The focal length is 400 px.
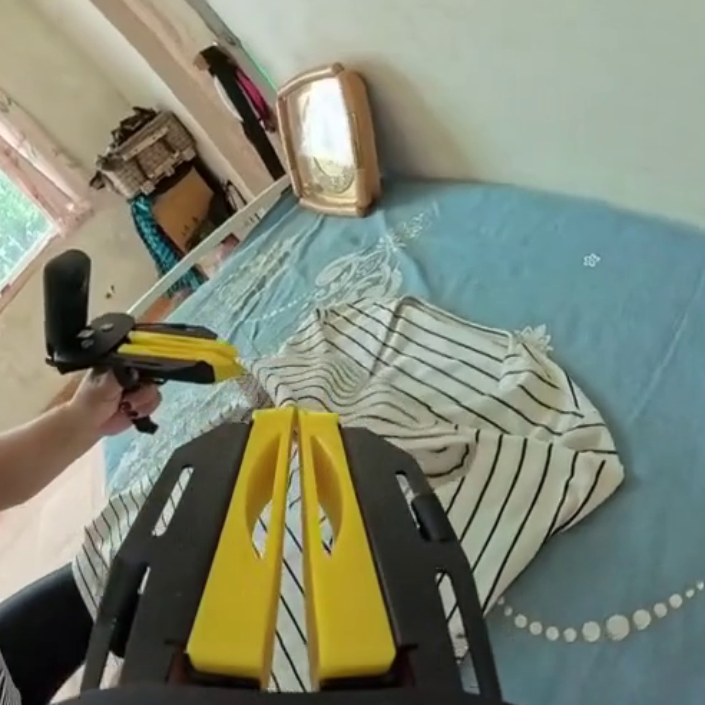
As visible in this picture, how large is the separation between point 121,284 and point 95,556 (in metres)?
3.593

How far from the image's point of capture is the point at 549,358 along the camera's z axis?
1.726 ft

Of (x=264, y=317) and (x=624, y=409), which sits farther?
(x=264, y=317)

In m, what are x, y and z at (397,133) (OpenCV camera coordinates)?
(0.137, -0.604, 1.050)

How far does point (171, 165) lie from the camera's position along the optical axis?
2.563m

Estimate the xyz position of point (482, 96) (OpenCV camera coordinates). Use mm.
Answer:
(281, -537, 752)

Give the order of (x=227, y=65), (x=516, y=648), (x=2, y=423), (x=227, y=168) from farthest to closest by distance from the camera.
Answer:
(x=2, y=423) → (x=227, y=168) → (x=227, y=65) → (x=516, y=648)

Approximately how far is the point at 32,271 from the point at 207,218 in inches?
74.83

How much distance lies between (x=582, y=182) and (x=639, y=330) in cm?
37.7

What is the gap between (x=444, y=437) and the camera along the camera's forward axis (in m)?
0.507

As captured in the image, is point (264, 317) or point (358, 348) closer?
point (358, 348)

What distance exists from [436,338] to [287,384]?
0.286m

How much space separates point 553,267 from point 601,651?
55.3 centimetres

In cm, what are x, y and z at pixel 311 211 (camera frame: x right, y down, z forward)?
(-13.1, -49.3, 137.0)

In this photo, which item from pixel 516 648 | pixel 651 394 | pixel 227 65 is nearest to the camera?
pixel 516 648

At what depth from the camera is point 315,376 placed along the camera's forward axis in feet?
2.393

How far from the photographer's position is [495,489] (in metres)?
0.426

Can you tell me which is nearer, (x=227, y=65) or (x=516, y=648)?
(x=516, y=648)

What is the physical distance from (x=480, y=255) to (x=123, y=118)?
12.787 ft

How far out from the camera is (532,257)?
2.214 ft

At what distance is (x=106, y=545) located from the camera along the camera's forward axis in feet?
2.108

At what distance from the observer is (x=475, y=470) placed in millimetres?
456

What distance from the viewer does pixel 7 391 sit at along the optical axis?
10.602 feet
